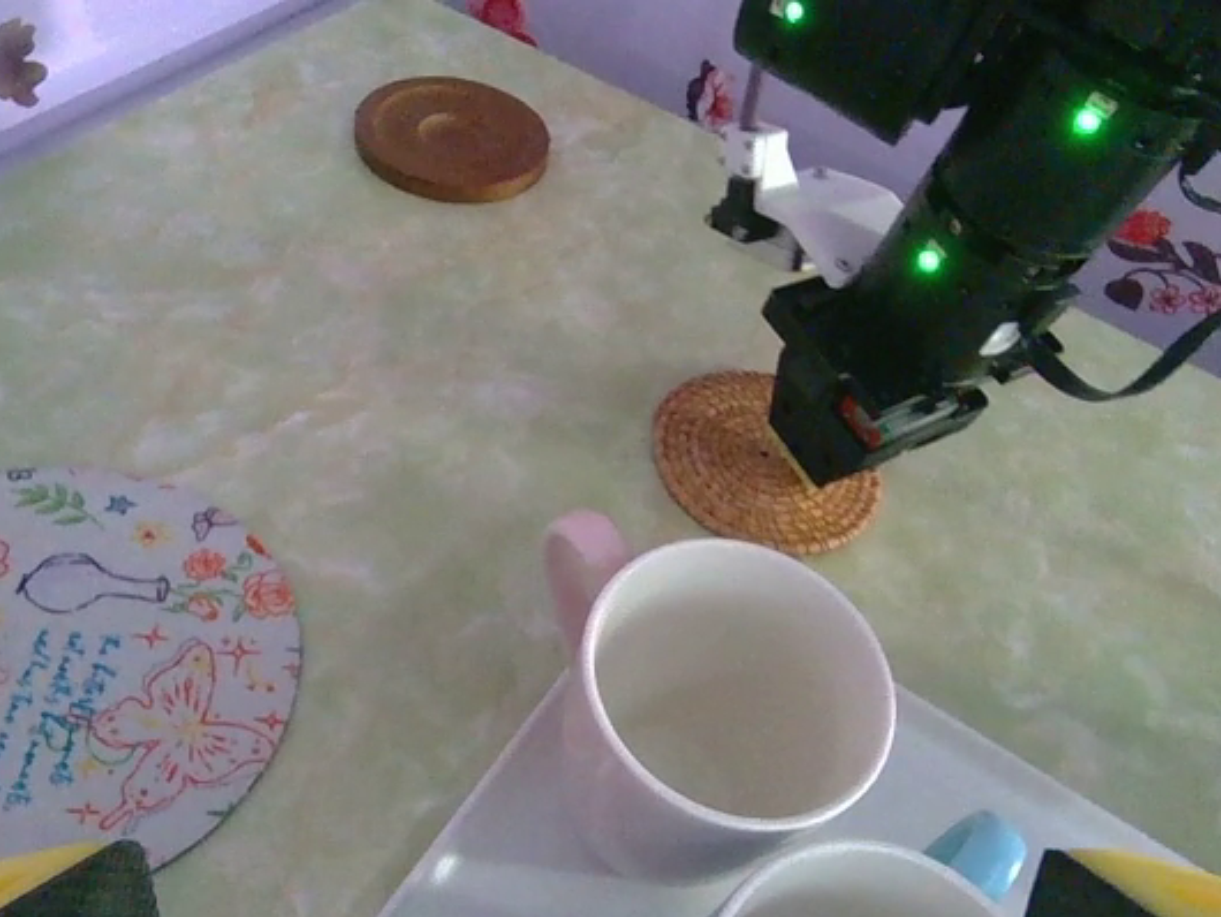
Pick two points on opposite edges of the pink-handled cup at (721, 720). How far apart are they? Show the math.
Real span ≈ 7.9 cm
Endpoints: (641, 559), (781, 839)
Span in the image = √((781 − 641)² + (839 − 559)²) = 313 px
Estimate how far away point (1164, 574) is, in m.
0.416
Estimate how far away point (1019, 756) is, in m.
0.349
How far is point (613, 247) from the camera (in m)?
0.489
